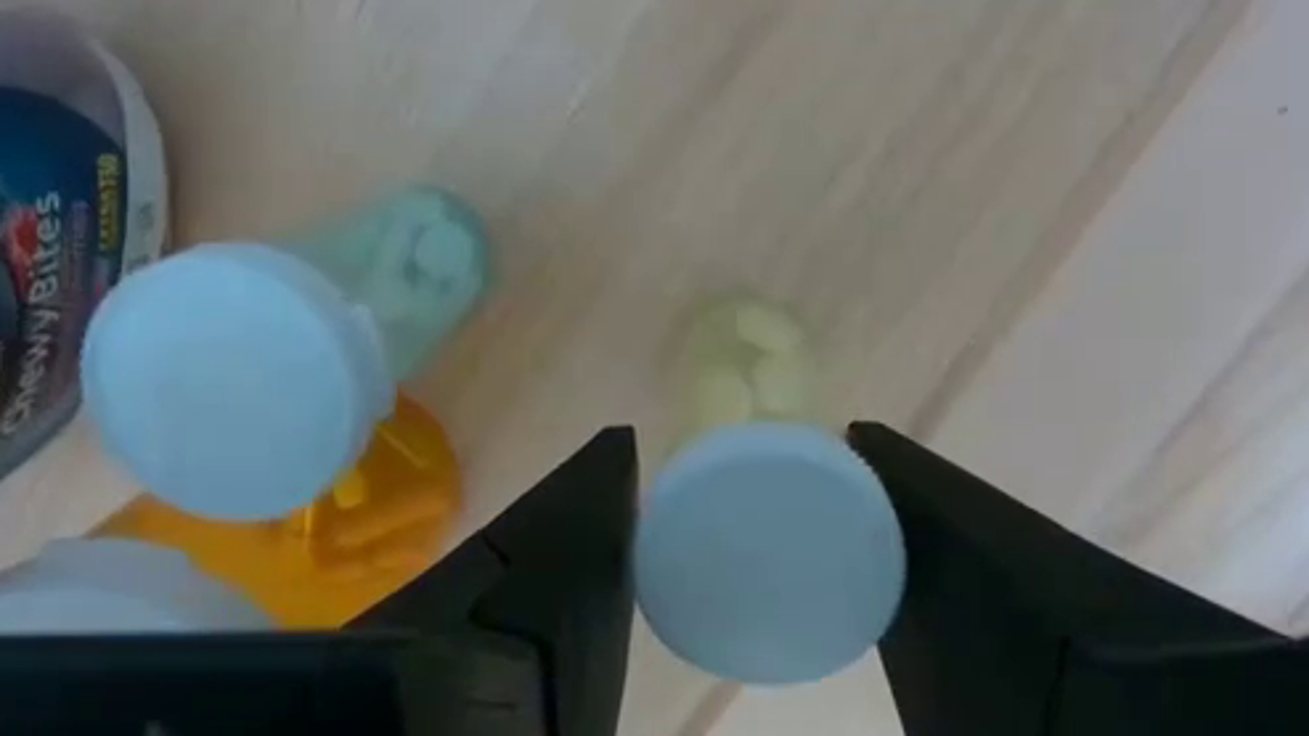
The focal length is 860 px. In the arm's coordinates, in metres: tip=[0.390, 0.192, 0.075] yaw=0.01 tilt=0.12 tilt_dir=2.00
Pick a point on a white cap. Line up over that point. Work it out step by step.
White cap: at (772, 552)
Where the gripper would land: (739, 465)
Offset right in the image ≈ 0.002 m
Offset up in the image ≈ 0.003 m
Image right, in the arm's axes = (cos(yaw), sin(yaw)) = (cos(0.01), sin(0.01)) = (1.000, 0.010)
Image up, in the arm's axes = (-sin(yaw), cos(yaw)) = (-0.010, 1.000)
Move = offset right × image right + offset up × image up = 0.002 × (1.000, 0.010) + 0.003 × (-0.010, 1.000) = (0.002, 0.003) m
Goal = tip + move = (0.390, 0.192) + (0.002, 0.003) = (0.392, 0.195) m
Distance to move = √(0.002² + 0.003²) = 0.004 m
Already lined up (within 0.02 m)? 0.004 < 0.02, so yes
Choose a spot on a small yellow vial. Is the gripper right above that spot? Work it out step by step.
Small yellow vial: at (730, 361)
Where the gripper would land: (739, 465)
Offset right in the image ≈ -0.001 m
Offset up in the image ≈ 0.005 m
Image right, in the arm's axes = (cos(yaw), sin(yaw)) = (cos(0.01), sin(0.01)) = (1.000, 0.010)
Image up, in the arm's axes = (-sin(yaw), cos(yaw)) = (-0.010, 1.000)
Move = offset right × image right + offset up × image up = -0.001 × (1.000, 0.010) + 0.005 × (-0.010, 1.000) = (-0.001, 0.005) m
Goal = tip + move = (0.390, 0.192) + (-0.001, 0.005) = (0.389, 0.197) m
Distance to move = √((-0.001)² + 0.005²) = 0.005 m
Lined up (within 0.02 m)? 0.005 < 0.02, so yes
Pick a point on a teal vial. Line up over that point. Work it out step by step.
Teal vial: at (419, 252)
Where the gripper would land: (739, 465)
Offset right in the image ≈ -0.046 m
Offset up in the image ≈ 0.024 m
Image right, in the arm's axes = (cos(yaw), sin(yaw)) = (cos(0.01), sin(0.01)) = (1.000, 0.010)
Image up, in the arm's axes = (-sin(yaw), cos(yaw)) = (-0.010, 1.000)
Move = offset right × image right + offset up × image up = -0.046 × (1.000, 0.010) + 0.024 × (-0.010, 1.000) = (-0.046, 0.024) m
Goal = tip + move = (0.390, 0.192) + (-0.046, 0.024) = (0.344, 0.216) m
Distance to move = √((-0.046)² + 0.024²) = 0.052 m
Already lined up (within 0.02 m)? 0.052 ≥ 0.02, so no
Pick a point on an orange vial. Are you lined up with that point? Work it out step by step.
Orange vial: at (348, 525)
Where the gripper would land: (739, 465)
Offset right in the image ≈ -0.062 m
Offset up in the image ≈ -0.021 m
Image right, in the arm's axes = (cos(yaw), sin(yaw)) = (cos(0.01), sin(0.01)) = (1.000, 0.010)
Image up, in the arm's axes = (-sin(yaw), cos(yaw)) = (-0.010, 1.000)
Move = offset right × image right + offset up × image up = -0.062 × (1.000, 0.010) + (-0.021) × (-0.010, 1.000) = (-0.062, -0.022) m
Goal = tip + move = (0.390, 0.192) + (-0.062, -0.022) = (0.328, 0.170) m
Distance to move = √((-0.062)² + (-0.022)²) = 0.066 m
Lined up (within 0.02 m)? 0.066 ≥ 0.02, so no
